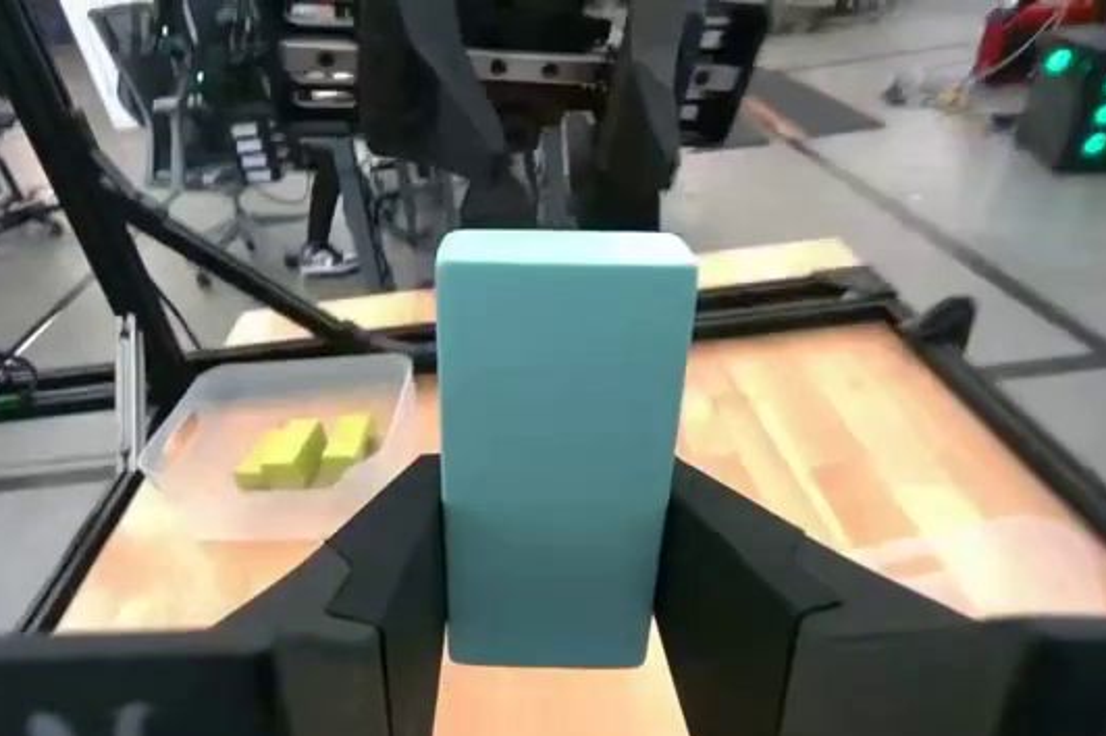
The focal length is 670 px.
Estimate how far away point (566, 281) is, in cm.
7.9
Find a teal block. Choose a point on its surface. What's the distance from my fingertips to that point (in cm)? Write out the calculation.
Where the fingertips would meet: pixel (548, 480), depth: about 10.9 cm
Teal block: pixel (562, 302), depth: about 8.0 cm
Ahead = object depth - fingertip depth = 8.0 - 10.9 = -2.9 cm
Right of the fingertips: about -0.1 cm
Down from the fingertips: about -2.6 cm
Distance = sqrt(ahead^2 + right^2 + down^2) = sqrt((-2.9)^2 + (-0.1)^2 + (-2.6)^2) = 3.9 cm
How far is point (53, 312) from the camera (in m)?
2.87
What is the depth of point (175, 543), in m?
0.53
